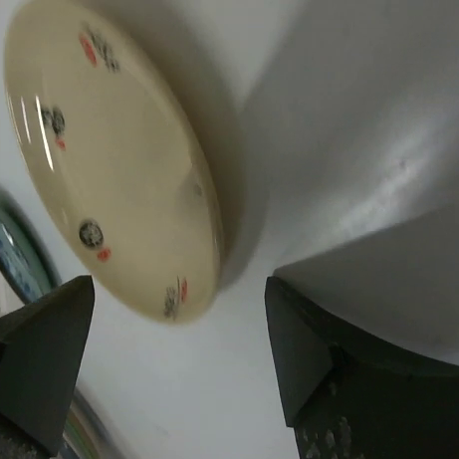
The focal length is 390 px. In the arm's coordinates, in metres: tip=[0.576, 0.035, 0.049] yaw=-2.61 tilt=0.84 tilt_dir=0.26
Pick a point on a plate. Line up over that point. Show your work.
Plate: pixel (112, 151)
Going straight down, the gripper lands at: (208, 266)
Gap right in the image ≈ -0.071 m
Gap up in the image ≈ 0.024 m
Image right, in the arm's axes = (cos(yaw), sin(yaw)) = (cos(-2.61), sin(-2.61)) = (-0.862, -0.507)
Image up, in the arm's axes = (-sin(yaw), cos(yaw)) = (0.507, -0.862)
Move = gap right * image right + gap up * image up = -0.071 * (-0.862, -0.507) + 0.024 * (0.507, -0.862) = (0.073, 0.015) m
Target = tip + move = (0.576, 0.035) + (0.073, 0.015) = (0.649, 0.050) m
Distance to move = sqrt(0.073^2 + 0.015^2) = 0.075 m
Lined up before the move (within 0.02 m)? 0.075 >= 0.02, so no
